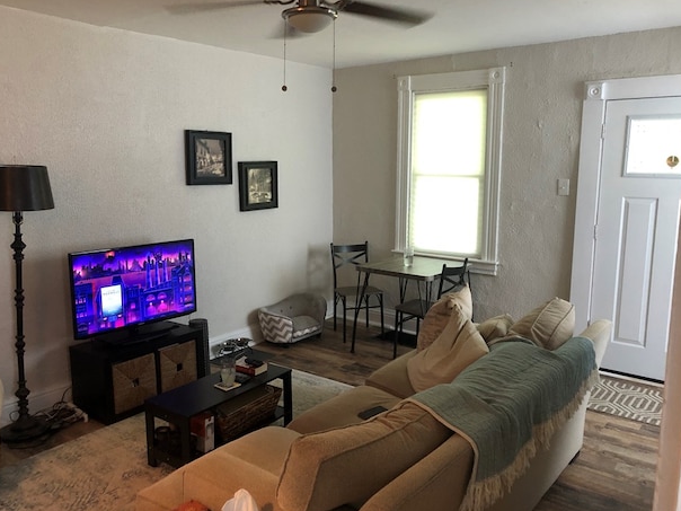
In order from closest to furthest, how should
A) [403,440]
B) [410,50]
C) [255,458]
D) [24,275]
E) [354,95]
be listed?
[403,440] < [255,458] < [24,275] < [410,50] < [354,95]

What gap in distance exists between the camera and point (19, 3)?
312 cm

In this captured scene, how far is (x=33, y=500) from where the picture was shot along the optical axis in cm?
272

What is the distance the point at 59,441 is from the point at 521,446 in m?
2.64

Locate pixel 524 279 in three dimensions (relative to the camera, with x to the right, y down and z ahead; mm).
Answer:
(1501, 193, 4645)

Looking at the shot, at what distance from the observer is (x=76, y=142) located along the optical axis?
11.8 feet

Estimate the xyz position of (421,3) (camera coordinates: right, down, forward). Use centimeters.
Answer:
(44, -138, 310)

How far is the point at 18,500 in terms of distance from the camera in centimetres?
272

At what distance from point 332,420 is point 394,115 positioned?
331cm

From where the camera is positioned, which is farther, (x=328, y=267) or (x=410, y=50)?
(x=328, y=267)

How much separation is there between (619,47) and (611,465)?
110 inches

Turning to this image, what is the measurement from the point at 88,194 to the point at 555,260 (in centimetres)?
345

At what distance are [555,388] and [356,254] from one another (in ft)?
11.3

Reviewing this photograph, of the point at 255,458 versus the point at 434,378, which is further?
the point at 434,378

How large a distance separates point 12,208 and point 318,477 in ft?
7.84

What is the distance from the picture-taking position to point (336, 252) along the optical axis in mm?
5324

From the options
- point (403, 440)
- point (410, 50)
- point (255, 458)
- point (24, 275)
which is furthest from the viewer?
point (410, 50)

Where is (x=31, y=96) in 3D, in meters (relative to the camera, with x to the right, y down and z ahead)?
(-1.84, -0.94, 3.34)

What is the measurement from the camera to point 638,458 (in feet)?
10.4

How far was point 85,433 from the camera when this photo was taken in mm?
3392

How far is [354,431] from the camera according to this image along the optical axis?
1.66 m

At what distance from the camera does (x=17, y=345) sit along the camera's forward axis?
3.25 metres

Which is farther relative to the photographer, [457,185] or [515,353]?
[457,185]
